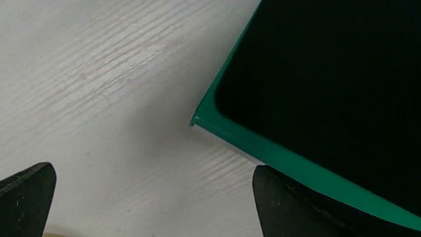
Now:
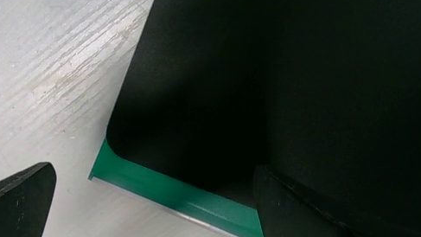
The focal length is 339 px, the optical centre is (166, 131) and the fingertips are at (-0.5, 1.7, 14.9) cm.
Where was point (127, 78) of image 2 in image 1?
[239, 48]
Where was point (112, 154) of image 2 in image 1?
[214, 110]
